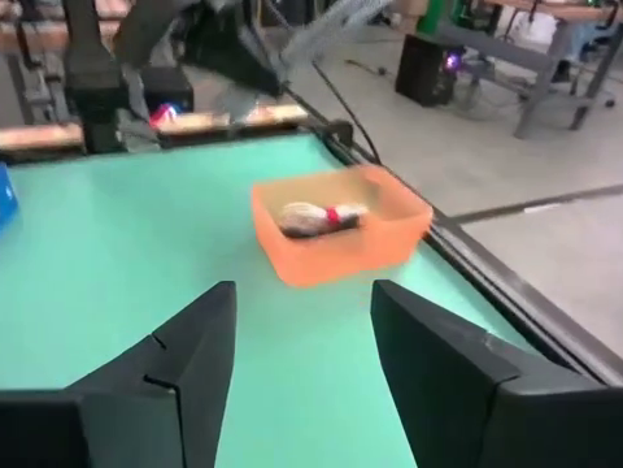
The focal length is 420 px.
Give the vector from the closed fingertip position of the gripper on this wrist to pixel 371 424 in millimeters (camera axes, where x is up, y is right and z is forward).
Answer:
(-130, 46, 221)

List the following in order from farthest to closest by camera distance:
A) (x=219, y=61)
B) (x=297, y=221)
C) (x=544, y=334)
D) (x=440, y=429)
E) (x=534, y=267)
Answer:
1. (x=534, y=267)
2. (x=297, y=221)
3. (x=544, y=334)
4. (x=219, y=61)
5. (x=440, y=429)

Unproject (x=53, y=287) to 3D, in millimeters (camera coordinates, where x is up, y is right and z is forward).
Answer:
(-56, -265, 408)

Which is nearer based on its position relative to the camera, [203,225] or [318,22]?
[318,22]

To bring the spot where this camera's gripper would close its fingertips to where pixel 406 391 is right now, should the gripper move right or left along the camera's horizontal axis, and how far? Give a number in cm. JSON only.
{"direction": "right", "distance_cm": 1.9}

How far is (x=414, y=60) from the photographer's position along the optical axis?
135.85 inches

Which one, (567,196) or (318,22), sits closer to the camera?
(318,22)

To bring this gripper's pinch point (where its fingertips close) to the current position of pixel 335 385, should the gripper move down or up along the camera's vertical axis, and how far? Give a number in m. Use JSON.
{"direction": "down", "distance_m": 0.110}

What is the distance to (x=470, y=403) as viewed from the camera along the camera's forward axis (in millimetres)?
66

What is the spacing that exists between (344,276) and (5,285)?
35.7cm

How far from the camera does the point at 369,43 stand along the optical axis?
4.953 meters

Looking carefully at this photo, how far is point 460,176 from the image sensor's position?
8.272ft

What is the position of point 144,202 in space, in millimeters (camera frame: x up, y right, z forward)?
(43, -226, 550)

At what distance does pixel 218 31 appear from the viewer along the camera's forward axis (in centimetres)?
27.9

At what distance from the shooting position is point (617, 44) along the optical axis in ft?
9.585

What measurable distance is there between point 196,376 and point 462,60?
3894 mm

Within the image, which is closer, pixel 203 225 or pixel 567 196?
pixel 203 225

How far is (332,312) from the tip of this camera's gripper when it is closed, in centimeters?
32.2

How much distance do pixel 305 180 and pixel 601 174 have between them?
2775 millimetres

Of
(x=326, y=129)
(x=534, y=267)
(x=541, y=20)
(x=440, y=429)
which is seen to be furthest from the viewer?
(x=541, y=20)

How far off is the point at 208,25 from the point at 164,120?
0.491 metres

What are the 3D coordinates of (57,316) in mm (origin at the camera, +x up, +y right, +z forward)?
(-79, -243, 380)

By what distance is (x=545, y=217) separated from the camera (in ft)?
7.329

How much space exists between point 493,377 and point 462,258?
462mm

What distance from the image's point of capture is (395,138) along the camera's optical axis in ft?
9.418

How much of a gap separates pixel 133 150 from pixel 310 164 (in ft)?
0.946

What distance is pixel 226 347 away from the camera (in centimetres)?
8.8
